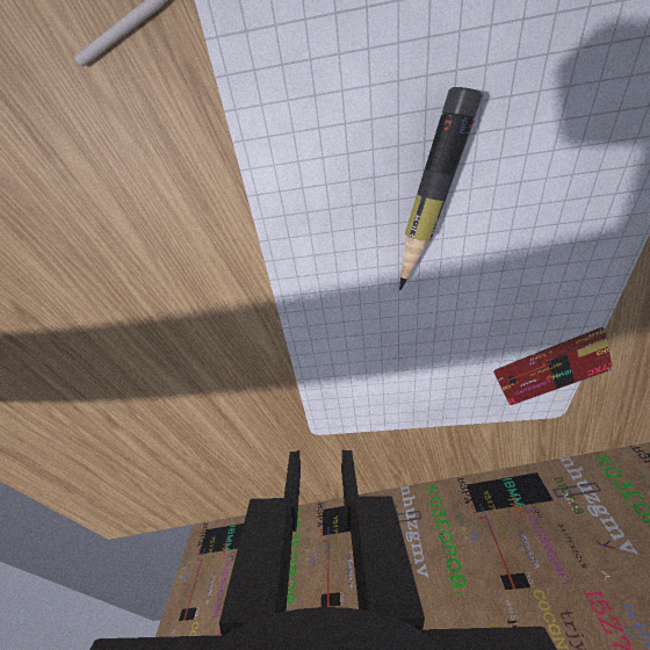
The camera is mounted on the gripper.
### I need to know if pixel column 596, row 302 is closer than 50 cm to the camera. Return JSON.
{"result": true}

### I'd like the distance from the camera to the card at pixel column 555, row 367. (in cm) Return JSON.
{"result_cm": 25.8}

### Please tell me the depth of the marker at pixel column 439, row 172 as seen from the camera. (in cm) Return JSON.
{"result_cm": 16.1}

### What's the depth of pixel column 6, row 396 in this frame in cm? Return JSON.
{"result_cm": 29.2}

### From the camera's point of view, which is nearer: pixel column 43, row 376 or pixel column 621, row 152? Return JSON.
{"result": "pixel column 621, row 152"}

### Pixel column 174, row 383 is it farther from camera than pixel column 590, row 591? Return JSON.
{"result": false}

